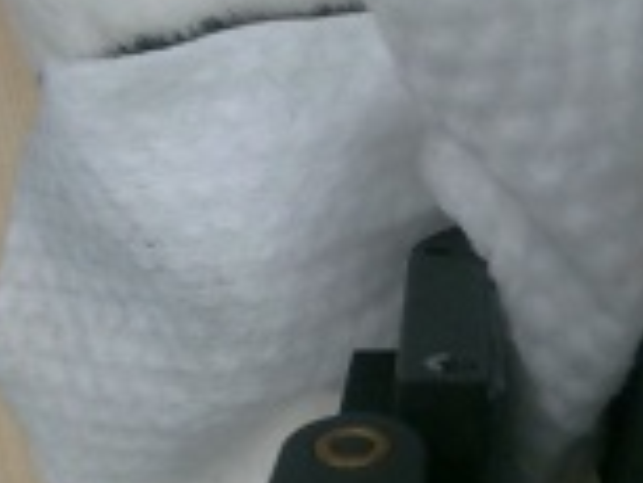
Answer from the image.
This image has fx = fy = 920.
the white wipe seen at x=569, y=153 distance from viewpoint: 76 mm
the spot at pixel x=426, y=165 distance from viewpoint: 91 mm
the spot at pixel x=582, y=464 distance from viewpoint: 91 mm
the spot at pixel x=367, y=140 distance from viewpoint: 92 mm
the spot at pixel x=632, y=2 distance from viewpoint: 70 mm
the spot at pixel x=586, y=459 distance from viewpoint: 90 mm
